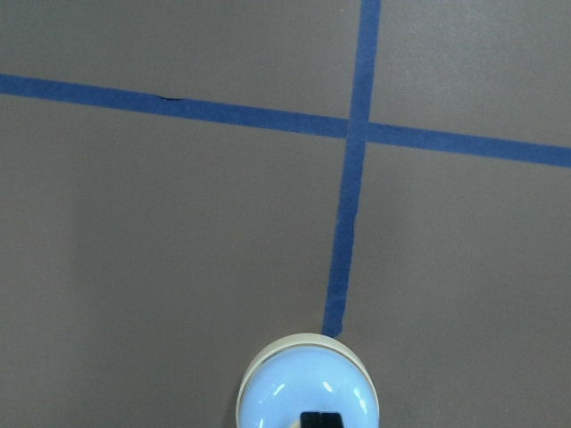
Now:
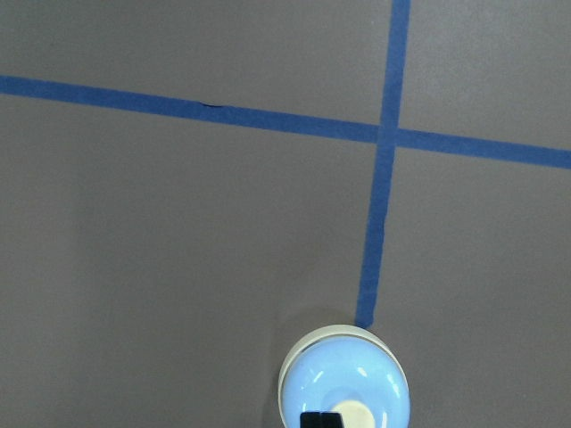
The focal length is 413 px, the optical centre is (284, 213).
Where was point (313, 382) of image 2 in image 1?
[273, 395]
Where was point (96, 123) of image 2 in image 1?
[46, 117]
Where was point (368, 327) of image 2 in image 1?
[337, 335]
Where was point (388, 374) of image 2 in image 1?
[355, 387]
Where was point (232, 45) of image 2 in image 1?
[192, 34]
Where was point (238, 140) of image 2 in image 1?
[198, 135]
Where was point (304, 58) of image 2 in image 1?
[269, 48]
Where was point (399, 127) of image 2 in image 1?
[370, 121]
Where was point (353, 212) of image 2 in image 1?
[321, 212]
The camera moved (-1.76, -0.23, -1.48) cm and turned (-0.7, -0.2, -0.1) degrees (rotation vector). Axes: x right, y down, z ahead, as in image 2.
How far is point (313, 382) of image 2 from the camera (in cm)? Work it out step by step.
Same point in image 1: (273, 395)
Lens distortion: small
Corrected for the turn = (273, 395) rotated by (0.7, 0.2, 0.1) degrees = (274, 389)
Parallax in x = 274 - 313 = -39 px
Pixels from centre = 274 - 284 = -10 px
Depth = (focal length * move right - pixels from centre * move ahead) / parallax = (413 * (-1.76) - (-10) * (-1.48)) / (-39) = (-726.88 - 14.8) / (-39) = -741.68 / (-39) = 19.0 cm
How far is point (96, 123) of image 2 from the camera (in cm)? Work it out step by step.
Same point in image 1: (46, 117)
Lens distortion: small
Corrected for the turn = (46, 117) rotated by (0.7, 0.2, 0.1) degrees = (47, 111)
Parallax in x = 47 - 96 = -49 px
Pixels from centre = 47 - 284 = -237 px
Depth = (focal length * move right - pixels from centre * move ahead) / parallax = (413 * (-1.76) - (-237) * (-1.48)) / (-49) = (-726.88 - 350.76) / (-49) = -1077.64 / (-49) = 22.0 cm
